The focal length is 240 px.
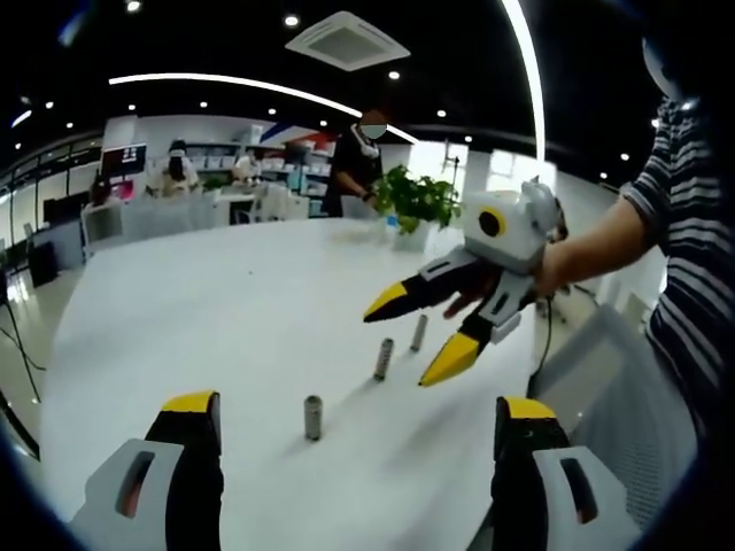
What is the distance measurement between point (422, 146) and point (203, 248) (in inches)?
215.89

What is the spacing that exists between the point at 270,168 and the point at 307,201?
5.198ft

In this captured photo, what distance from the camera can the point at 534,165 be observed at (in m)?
3.465

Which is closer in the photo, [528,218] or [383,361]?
[528,218]

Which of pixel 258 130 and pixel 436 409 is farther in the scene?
pixel 258 130

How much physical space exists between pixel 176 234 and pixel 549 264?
47.40 inches

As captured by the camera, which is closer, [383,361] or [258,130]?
[383,361]

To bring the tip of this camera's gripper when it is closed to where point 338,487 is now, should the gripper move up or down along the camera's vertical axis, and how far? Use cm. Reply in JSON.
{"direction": "down", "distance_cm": 10.8}

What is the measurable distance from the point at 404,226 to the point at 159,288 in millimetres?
817

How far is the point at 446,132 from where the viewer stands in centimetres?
429.7

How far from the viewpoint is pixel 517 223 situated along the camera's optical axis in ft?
0.546

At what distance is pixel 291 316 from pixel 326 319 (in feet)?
0.197

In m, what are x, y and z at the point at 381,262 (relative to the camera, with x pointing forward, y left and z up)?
(0.747, -0.052, 0.070)

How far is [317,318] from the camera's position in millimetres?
398

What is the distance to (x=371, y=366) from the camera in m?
0.303

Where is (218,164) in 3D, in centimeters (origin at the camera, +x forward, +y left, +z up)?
(373.8, 288.2, 237.3)

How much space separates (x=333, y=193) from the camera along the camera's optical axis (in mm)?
1640

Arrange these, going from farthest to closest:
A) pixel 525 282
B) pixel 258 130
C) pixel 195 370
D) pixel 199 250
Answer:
1. pixel 258 130
2. pixel 199 250
3. pixel 195 370
4. pixel 525 282

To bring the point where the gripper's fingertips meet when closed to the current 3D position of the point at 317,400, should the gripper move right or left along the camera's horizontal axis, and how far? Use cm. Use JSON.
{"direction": "left", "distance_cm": 4.3}

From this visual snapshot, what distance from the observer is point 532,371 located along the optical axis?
1.047 ft

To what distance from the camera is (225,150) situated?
12.299ft

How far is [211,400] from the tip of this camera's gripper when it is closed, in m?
0.078

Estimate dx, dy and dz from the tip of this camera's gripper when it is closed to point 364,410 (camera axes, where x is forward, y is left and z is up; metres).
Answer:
(0.120, 0.004, -0.075)

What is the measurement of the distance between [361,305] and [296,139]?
5583mm

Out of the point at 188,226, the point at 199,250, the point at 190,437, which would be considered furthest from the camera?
the point at 188,226

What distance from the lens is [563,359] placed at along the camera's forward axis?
10.41 inches

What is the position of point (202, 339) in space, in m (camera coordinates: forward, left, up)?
(0.289, 0.234, -0.078)
